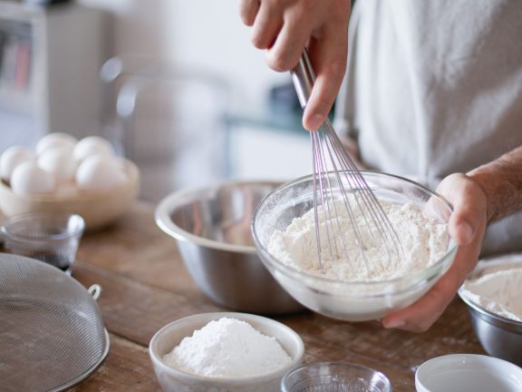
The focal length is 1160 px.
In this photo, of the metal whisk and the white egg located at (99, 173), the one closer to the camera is the metal whisk.
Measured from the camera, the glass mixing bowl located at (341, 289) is 0.989 metres away.
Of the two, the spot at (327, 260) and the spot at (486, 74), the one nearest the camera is the spot at (327, 260).
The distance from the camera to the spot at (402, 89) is 1.522 metres.
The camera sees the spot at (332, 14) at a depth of 1.107 metres.
